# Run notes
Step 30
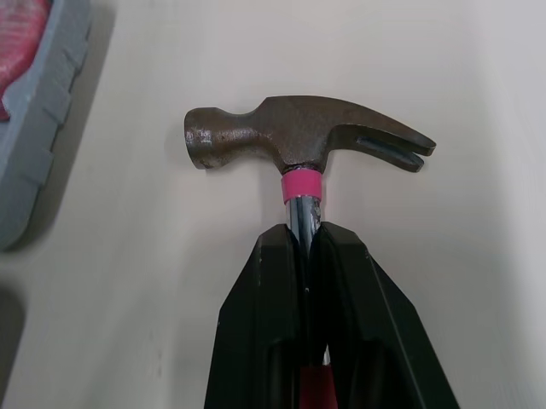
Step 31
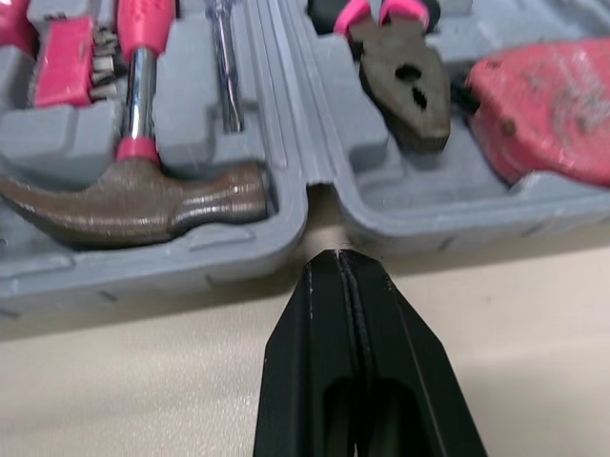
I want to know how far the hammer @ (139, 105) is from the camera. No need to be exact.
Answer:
Approximately 12 cm.
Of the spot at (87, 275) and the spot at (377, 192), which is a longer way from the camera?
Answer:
It would be the spot at (377, 192).
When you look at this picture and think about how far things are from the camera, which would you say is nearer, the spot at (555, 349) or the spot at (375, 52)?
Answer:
It's the spot at (555, 349).
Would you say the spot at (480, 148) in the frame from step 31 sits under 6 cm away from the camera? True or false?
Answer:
false
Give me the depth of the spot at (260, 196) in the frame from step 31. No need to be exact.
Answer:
It's roughly 10 cm from the lens.
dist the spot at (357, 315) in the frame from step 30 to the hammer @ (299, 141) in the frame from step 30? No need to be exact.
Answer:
Roughly 6 cm.
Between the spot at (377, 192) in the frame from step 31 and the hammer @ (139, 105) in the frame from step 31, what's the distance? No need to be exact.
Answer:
Around 8 cm, point to point.
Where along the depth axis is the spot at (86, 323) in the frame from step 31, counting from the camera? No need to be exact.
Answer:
Roughly 10 cm from the viewpoint.
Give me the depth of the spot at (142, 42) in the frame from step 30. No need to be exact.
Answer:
I'd say 13 cm.
